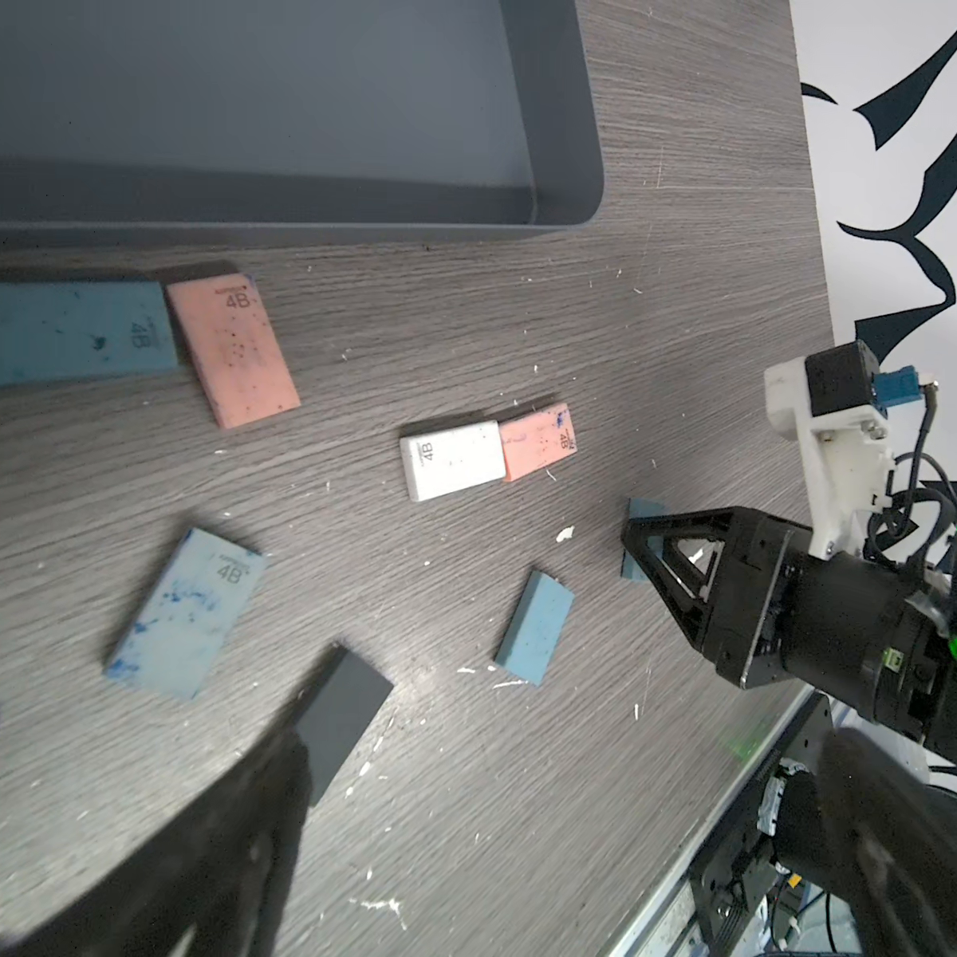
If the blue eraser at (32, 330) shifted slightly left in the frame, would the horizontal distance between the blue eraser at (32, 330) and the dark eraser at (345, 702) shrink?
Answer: no
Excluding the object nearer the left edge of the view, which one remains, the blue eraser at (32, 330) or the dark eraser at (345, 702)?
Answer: the dark eraser
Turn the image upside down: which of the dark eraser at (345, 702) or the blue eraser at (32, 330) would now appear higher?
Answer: the dark eraser
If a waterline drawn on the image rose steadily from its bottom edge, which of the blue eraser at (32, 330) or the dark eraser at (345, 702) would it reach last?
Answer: the blue eraser
